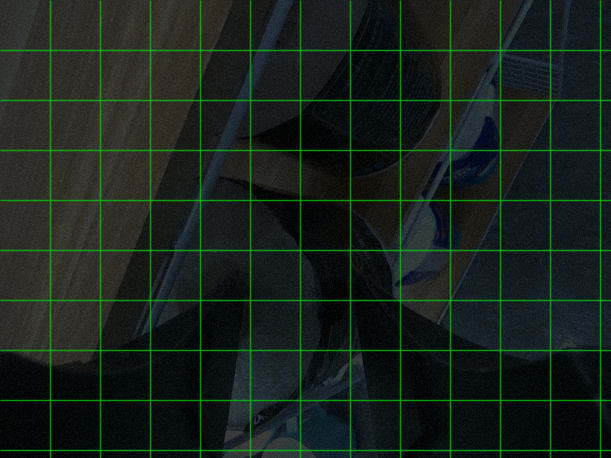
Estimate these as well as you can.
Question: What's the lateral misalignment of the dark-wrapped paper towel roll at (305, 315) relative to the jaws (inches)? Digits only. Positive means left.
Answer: -0.1

